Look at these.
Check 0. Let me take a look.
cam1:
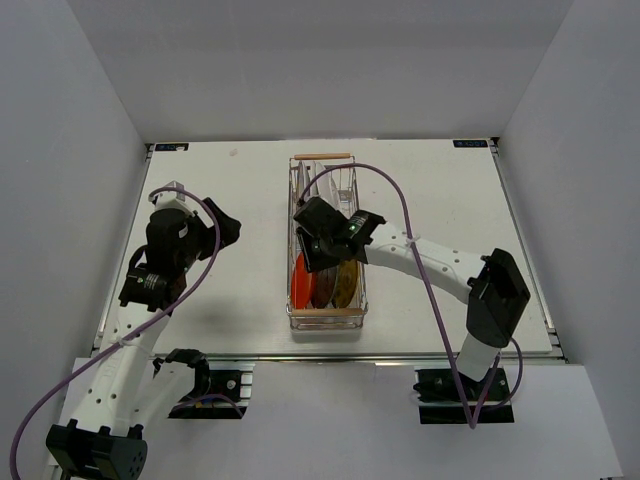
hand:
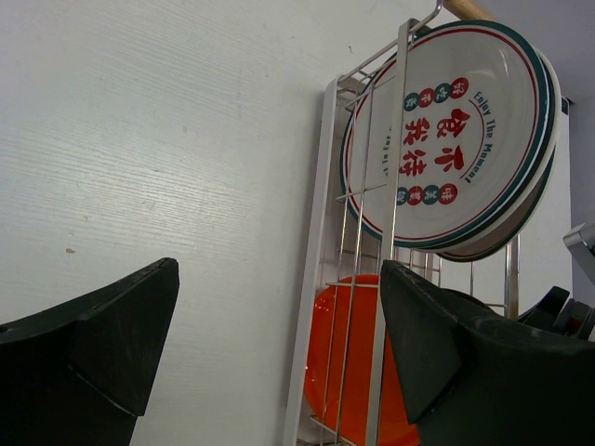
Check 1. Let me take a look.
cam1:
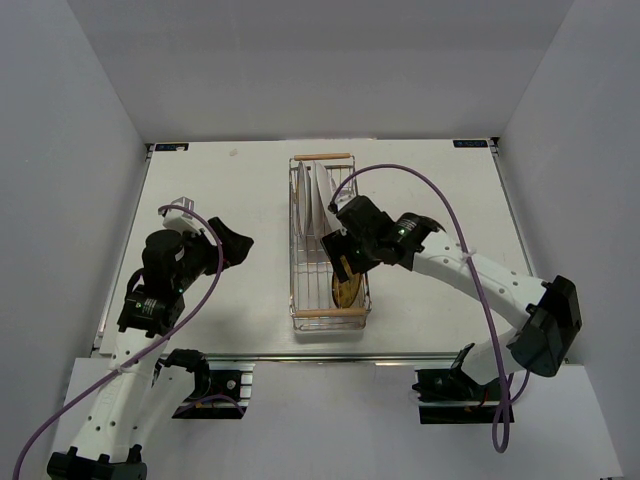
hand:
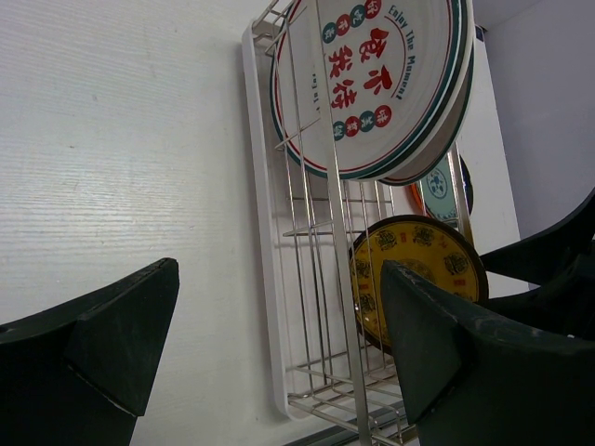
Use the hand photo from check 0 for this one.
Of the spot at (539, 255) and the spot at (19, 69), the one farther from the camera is the spot at (539, 255).
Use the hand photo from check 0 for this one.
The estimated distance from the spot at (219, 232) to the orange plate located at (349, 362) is 17.4 cm.
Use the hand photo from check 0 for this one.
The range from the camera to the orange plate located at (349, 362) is 32.8 cm.
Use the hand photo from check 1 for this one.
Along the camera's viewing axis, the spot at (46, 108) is 30.1 cm out.
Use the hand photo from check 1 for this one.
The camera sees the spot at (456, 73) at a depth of 25.1 cm.
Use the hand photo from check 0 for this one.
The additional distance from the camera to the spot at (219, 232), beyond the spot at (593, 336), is 15.7 cm.
